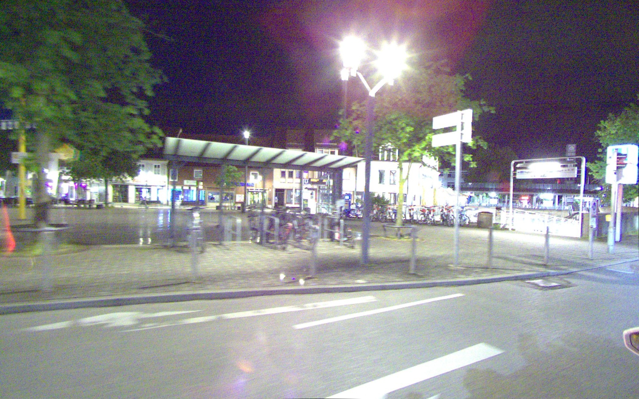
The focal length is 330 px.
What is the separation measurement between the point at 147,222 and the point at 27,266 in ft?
31.7

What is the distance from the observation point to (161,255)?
6.97 m

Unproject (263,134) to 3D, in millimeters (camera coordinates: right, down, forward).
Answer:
(-9265, -10266, 52138)

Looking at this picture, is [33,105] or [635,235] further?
[635,235]

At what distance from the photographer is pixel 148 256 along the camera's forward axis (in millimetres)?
6835

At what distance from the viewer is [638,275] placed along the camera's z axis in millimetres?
6955

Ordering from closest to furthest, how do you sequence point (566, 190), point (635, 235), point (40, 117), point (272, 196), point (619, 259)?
1. point (40, 117)
2. point (619, 259)
3. point (635, 235)
4. point (272, 196)
5. point (566, 190)

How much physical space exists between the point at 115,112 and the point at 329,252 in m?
5.98

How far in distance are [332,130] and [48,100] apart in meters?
7.93

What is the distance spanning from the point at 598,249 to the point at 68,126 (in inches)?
600

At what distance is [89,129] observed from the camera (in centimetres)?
909

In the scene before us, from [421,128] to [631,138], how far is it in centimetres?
1215

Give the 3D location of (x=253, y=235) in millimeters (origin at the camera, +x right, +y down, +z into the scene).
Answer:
(-2280, 1073, 10898)

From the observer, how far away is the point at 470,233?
13695 mm

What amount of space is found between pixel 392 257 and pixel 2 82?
8814mm

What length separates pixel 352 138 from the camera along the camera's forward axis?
11307 millimetres

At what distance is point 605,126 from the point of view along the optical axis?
52.4ft

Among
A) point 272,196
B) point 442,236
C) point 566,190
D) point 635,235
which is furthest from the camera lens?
point 566,190

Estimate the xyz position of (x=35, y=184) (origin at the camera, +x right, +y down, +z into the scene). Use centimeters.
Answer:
(-644, -38, 735)

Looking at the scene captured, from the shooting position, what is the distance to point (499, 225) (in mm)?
17519

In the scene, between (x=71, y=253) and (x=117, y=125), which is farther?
(x=117, y=125)

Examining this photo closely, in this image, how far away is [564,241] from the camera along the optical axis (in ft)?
40.0

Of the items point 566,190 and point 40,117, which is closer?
point 40,117
